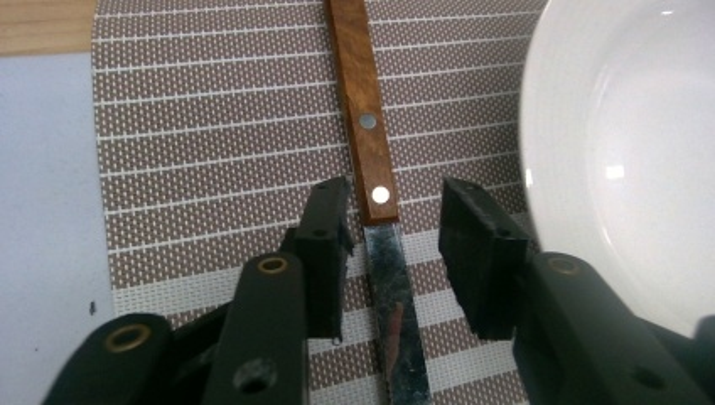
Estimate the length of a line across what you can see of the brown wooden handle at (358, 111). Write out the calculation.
Real span ≈ 1.3 cm
Edge pixels: (345, 113), (380, 108)
Span in pixels = √((380 - 345)² + (113 - 108)²) = 35 px
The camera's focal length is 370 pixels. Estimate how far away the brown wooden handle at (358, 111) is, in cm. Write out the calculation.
Distance = focal length × real span / span in pixels = 370 × 1.3 / 35 = 13.7 cm
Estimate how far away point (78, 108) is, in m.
0.13
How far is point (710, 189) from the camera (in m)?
0.16
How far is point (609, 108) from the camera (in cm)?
15.3
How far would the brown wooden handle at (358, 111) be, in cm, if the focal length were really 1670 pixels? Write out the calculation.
Distance = focal length × real span / span in pixels = 1670 × 1.3 / 35 = 62.0 cm
